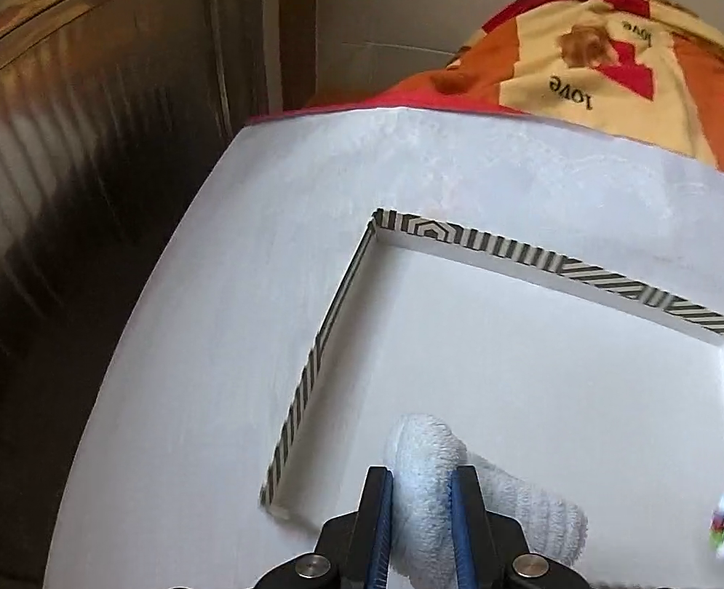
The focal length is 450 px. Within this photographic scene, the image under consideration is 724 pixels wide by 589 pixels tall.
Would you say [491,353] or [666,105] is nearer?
[491,353]

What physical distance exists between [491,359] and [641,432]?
0.404ft

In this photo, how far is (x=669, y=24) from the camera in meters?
0.47

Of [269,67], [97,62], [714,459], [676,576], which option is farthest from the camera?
[269,67]

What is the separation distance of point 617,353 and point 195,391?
307 millimetres

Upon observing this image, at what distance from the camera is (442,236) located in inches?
13.20

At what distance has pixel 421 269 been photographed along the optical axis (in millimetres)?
343

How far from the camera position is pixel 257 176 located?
0.40 metres

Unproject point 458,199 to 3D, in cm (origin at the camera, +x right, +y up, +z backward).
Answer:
(8.0, 8.2, -37.2)

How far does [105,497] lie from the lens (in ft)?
0.74

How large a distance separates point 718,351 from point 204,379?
42.3cm

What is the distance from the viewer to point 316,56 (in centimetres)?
72.6

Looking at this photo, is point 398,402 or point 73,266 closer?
point 398,402

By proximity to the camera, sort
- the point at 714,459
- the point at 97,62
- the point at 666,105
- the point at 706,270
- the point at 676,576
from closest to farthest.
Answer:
the point at 676,576
the point at 714,459
the point at 97,62
the point at 706,270
the point at 666,105

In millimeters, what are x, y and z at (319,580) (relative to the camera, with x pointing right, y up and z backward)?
(-9, -48, -65)

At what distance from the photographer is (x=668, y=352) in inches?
11.90

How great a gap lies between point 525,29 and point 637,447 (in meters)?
0.52

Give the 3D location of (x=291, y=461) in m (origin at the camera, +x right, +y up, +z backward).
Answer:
(-0.041, -0.091, -0.236)

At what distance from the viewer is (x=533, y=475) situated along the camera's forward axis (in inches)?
9.56

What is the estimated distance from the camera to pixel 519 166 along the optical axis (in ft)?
1.25

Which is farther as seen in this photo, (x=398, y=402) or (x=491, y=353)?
(x=491, y=353)

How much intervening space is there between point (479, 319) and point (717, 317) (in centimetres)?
21.2

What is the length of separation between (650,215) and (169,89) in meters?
0.53
